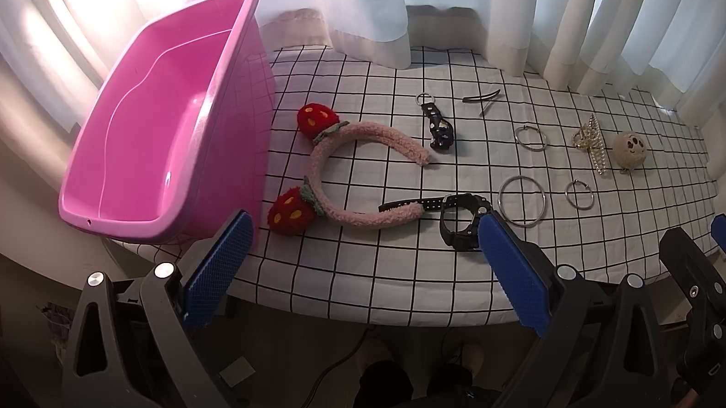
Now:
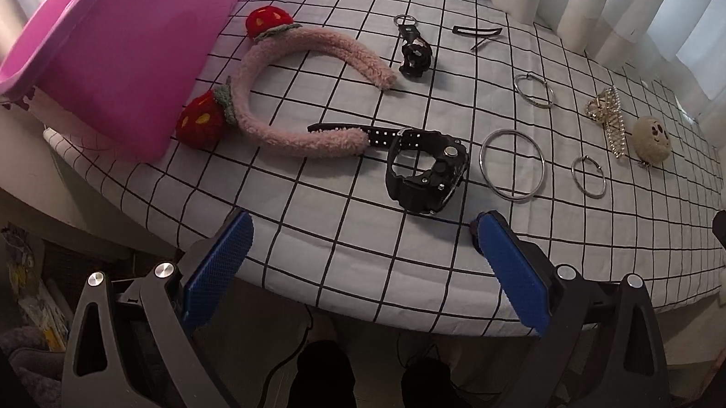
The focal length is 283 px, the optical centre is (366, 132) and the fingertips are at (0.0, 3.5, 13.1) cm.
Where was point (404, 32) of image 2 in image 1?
[427, 112]
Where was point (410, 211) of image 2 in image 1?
[459, 250]
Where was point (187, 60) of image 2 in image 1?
[252, 159]
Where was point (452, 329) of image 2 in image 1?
[499, 319]
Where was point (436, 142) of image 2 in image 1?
[468, 200]
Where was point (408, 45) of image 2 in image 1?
[436, 128]
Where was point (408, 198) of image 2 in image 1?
[459, 244]
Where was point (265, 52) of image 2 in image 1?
[326, 150]
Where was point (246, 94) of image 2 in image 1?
[321, 187]
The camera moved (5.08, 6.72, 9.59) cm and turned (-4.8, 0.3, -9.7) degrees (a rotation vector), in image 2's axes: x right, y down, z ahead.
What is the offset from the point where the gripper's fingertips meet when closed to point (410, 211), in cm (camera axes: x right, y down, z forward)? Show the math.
Match in image 1: (459, 250)
Lens distortion: too large to triangulate
Depth by eye ≈ 20.1 cm
Right of the camera ≈ 3.2 cm
Down from the camera ≈ 5.8 cm
Offset = (right, down, depth) - fingertips = (3.2, 5.8, 20.1) - (0.0, 3.5, 13.1) = (3.2, 2.3, 7.0) cm
Would the fingertips close on that exact spot? no
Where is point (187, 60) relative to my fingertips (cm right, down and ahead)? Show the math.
Match in image 1: (252, 159)
Lens distortion: too large to triangulate
Depth by eye ≈ 26.3 cm
Right of the camera ≈ -20.1 cm
Down from the camera ≈ -8.1 cm
Offset = (right, down, depth) - fingertips = (-20.1, -8.1, 26.3) - (0.0, 3.5, 13.1) = (-20.1, -11.6, 13.2) cm
Would the fingertips close on that exact spot? no
